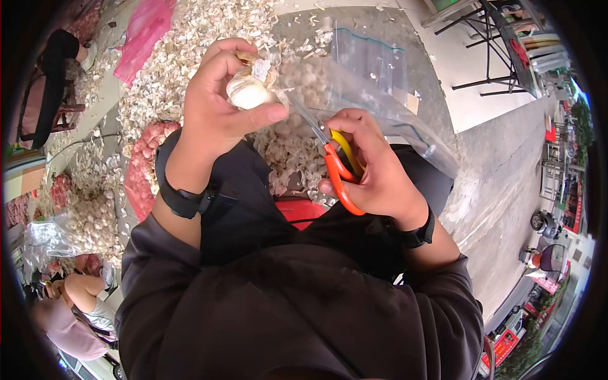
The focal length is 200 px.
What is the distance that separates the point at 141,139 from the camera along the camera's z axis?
58.0cm

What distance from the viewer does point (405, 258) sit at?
0.288 meters

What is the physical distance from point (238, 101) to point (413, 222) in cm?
24.0

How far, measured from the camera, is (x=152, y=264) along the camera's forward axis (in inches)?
7.19

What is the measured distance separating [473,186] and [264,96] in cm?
137.1

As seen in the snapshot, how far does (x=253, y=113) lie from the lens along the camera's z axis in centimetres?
14.8

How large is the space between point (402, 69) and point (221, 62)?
0.902 meters

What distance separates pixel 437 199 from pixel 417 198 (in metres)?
0.122

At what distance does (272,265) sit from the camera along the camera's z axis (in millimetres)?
262

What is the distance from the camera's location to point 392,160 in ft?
0.637

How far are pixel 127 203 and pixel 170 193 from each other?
0.874 metres

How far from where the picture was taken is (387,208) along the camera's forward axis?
8.25 inches

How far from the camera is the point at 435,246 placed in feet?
0.797

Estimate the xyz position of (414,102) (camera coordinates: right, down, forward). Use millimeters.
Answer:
(516, -403, 741)

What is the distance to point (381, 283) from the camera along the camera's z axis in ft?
0.686

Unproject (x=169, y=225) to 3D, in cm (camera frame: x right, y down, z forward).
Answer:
(-17.0, 4.6, 20.1)

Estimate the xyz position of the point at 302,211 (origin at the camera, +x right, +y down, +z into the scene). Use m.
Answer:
(-0.003, 0.082, 0.712)

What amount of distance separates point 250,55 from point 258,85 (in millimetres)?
32
